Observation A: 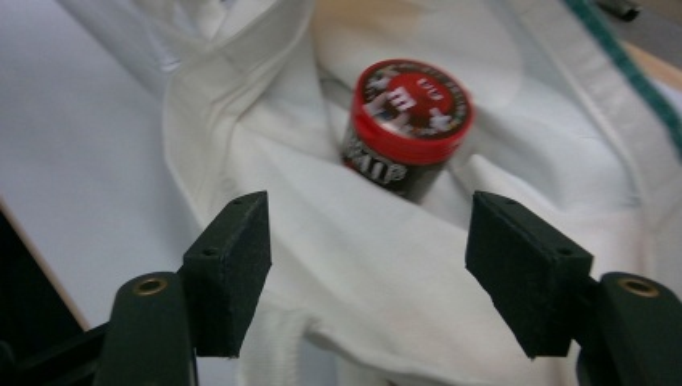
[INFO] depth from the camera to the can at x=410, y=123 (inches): 6.7
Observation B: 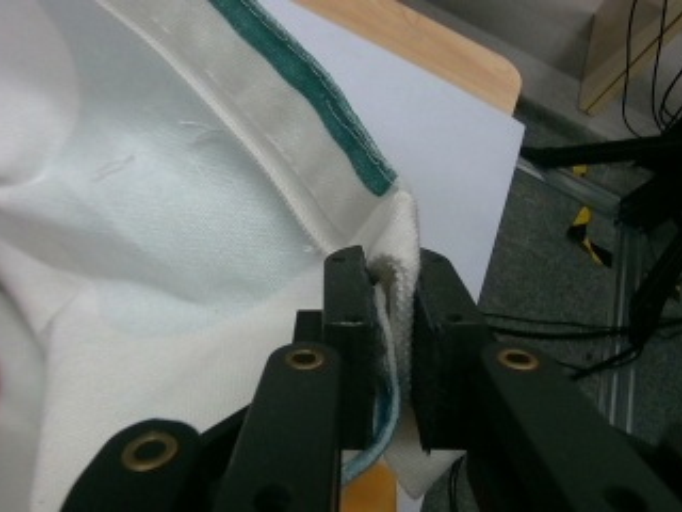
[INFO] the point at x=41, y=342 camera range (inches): 7.2
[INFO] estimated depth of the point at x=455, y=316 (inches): 3.1
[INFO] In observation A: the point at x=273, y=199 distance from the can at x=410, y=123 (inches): 3.2
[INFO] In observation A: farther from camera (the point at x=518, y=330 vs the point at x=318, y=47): point at x=318, y=47
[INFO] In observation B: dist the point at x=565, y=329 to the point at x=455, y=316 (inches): 41.1
